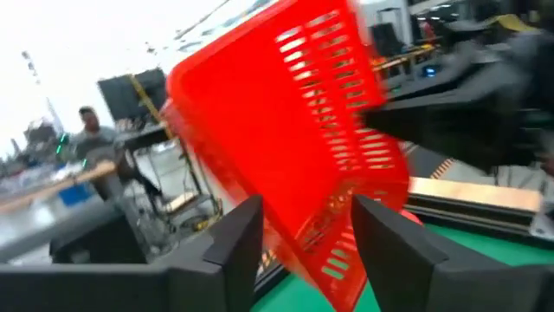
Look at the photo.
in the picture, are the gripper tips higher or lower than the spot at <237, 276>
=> Higher.
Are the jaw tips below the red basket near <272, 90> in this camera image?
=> Yes.
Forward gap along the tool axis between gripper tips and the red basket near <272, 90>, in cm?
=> 8.8 centimeters.
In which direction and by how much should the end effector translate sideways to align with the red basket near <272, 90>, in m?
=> Left by 0.015 meters.
